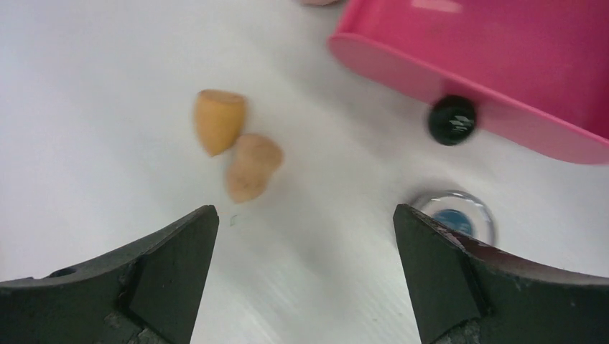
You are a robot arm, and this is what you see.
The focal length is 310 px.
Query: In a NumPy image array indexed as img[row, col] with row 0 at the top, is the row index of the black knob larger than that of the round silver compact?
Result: No
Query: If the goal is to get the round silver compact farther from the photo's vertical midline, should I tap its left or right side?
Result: Left
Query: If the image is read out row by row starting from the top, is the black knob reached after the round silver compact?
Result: No
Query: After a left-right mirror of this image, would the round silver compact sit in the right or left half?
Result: Left
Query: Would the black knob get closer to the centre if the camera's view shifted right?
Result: Yes
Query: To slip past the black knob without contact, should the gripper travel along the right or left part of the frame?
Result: Left
